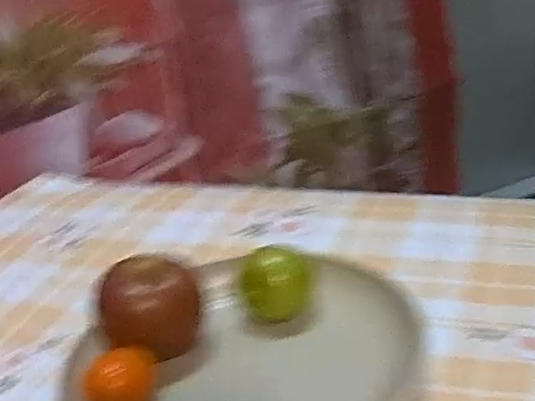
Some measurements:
range the green apple at [277, 280] to the beige plate at [336, 372] ... 6.5 cm.
breadth of the red apple at [150, 296] ... 5.7 cm.
the green apple at [277, 280] width, estimated ... 4.3 cm.
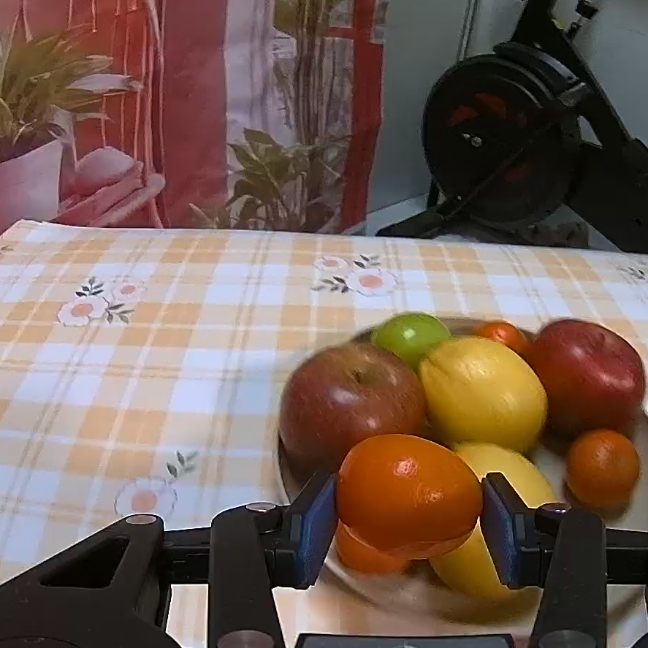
range the exercise bike at [508, 154] to the shallow beige plate at [418, 596] ... 126.2 cm.
breadth of the orange at [407, 494] ... 3.9 cm.
